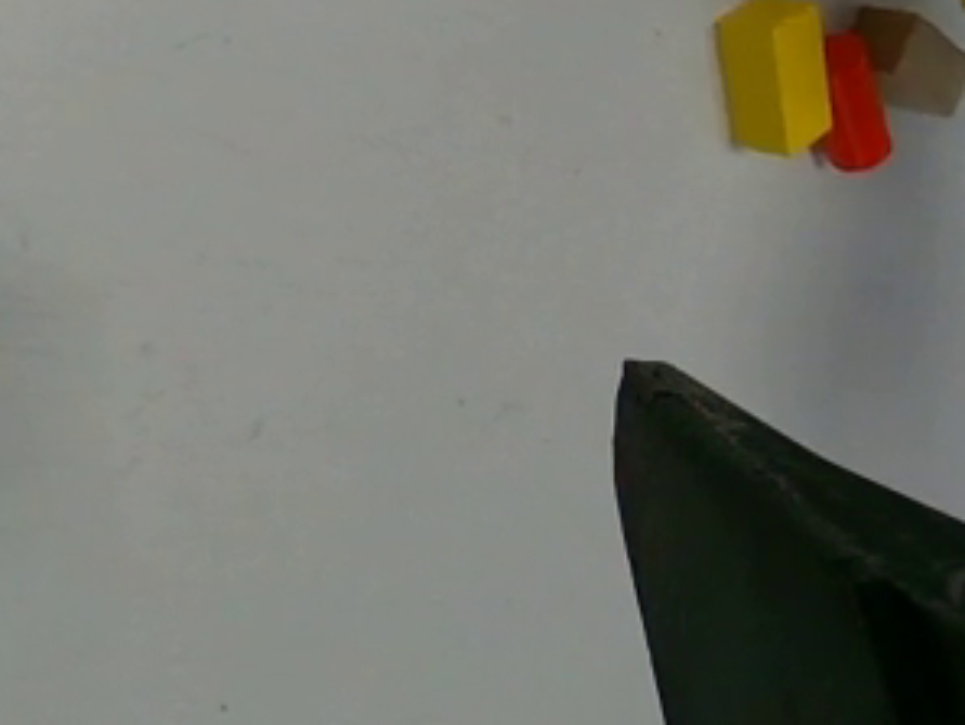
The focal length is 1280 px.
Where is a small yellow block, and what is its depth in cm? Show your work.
Pixel: (768, 37)
Edges: (724, 80), (824, 69)
Size in the image = √((824 − 724)² + (80 − 69)²) = 101 px
True size ≈ 3.3 cm
Depth = focal length × true size ÷ size in the image = 1280 × 3.3 ÷ 101 = 41.8 cm
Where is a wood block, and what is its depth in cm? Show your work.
Pixel: (921, 66)
Edges: (894, 106), (923, 20)
Size in the image = √((923 − 894)² + (106 − 20)²) = 91 px
True size ≈ 3.4 cm
Depth = focal length × true size ÷ size in the image = 1280 × 3.4 ÷ 91 = 47.8 cm
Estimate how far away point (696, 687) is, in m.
0.117
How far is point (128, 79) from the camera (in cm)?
32.4
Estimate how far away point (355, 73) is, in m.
0.362
